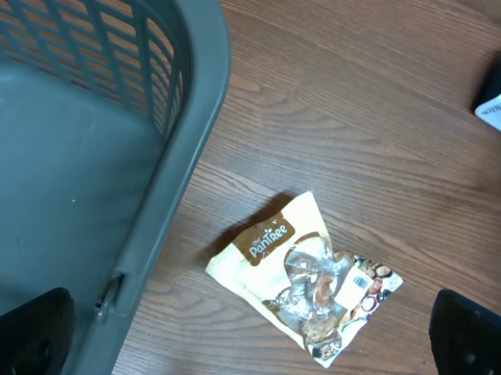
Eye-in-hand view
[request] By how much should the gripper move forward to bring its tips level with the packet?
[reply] ~249 millimeters
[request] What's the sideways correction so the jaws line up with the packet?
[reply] 82 millimeters to the right
